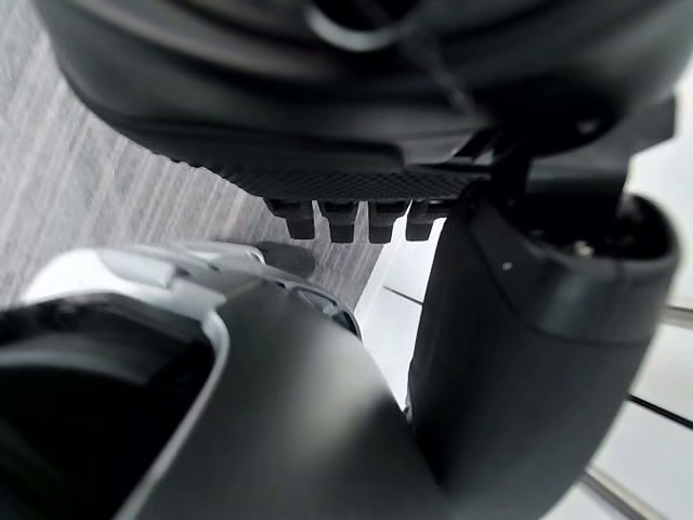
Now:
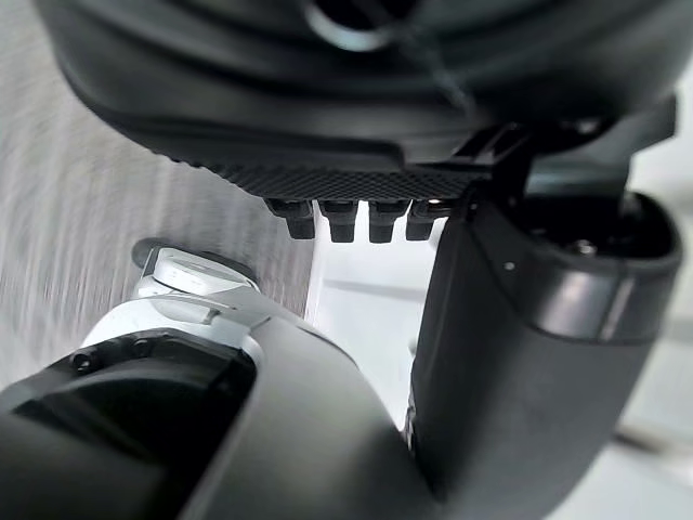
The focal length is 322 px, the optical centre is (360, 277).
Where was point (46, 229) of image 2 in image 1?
[127, 172]
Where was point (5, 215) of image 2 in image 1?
[94, 151]
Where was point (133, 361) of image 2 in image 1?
on the gripper
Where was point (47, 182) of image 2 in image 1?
hidden
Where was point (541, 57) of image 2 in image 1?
on the gripper
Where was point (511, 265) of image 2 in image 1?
on the gripper
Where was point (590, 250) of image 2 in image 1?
on the gripper
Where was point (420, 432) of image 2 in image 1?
on the gripper
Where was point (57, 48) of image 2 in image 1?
on the gripper
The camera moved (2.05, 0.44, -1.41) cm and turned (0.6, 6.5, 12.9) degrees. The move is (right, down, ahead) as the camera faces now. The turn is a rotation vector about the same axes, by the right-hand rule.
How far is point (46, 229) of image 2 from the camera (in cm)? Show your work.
Same point in image 1: (127, 172)
Lens distortion: small
Without the rotation = (127, 172) rotated by (-0.6, -6.5, -12.9) degrees = (47, 230)
Parallax in x = 47 - 46 = 1 px, too small to triangulate
Estimated depth ≈ 53.1 cm
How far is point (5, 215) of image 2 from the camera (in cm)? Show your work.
Same point in image 1: (94, 151)
Lens distortion: small
Without the rotation = (94, 151) rotated by (-0.6, -6.5, -12.9) degrees = (2, 214)
Parallax in x = 2 - 5 = -3 px, too small to triangulate
Estimated depth ≈ 50.8 cm
